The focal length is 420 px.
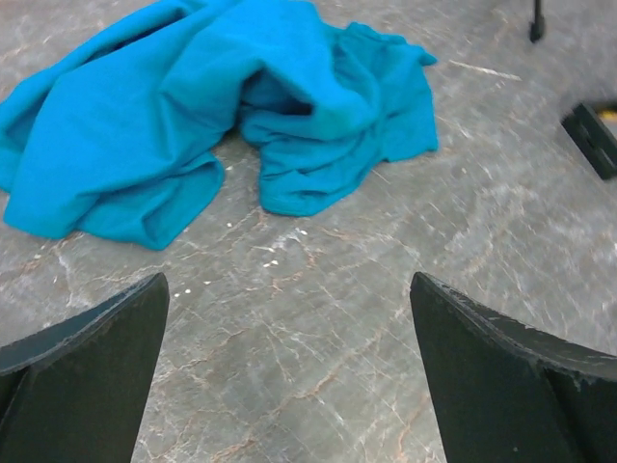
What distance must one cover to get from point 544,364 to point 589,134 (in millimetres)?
366

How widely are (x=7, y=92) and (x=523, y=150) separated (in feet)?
1.41

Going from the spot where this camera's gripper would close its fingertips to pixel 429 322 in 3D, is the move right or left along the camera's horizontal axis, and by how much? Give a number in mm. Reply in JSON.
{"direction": "right", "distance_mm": 44}

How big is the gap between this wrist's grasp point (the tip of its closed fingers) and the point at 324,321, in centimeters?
13.0

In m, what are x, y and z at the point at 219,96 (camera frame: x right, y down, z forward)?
(-0.055, -0.083, 0.255)

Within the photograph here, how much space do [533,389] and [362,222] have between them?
237 millimetres

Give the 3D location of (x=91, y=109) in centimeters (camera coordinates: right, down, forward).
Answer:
(-14.3, -8.0, 26.8)

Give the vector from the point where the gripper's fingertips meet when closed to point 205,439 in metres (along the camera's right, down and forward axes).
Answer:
(-0.051, 0.098, 0.083)

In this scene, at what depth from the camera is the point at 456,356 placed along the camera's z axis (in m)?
0.11

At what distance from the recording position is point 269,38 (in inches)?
10.65

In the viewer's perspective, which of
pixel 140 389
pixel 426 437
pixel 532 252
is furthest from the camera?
pixel 532 252

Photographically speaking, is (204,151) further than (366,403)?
Yes

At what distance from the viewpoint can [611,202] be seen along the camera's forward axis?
13.70 inches

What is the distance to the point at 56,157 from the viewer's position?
0.26 meters

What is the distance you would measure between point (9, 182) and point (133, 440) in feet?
0.79

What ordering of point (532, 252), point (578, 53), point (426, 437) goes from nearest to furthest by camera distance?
point (426, 437) → point (532, 252) → point (578, 53)

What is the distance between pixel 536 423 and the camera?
74 mm

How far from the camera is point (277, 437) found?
23.7cm

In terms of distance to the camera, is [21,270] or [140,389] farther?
[21,270]

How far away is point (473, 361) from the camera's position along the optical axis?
0.324 feet

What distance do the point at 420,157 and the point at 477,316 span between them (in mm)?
260

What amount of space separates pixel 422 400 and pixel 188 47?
10.60 inches

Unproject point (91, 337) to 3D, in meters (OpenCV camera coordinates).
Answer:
(-0.048, 0.023, 0.090)

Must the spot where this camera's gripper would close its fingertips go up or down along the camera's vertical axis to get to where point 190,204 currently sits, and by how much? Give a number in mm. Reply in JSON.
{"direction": "up", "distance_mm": 39}

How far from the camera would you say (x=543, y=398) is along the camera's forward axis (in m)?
0.07

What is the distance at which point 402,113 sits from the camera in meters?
0.35

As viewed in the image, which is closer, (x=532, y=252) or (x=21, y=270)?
(x=21, y=270)
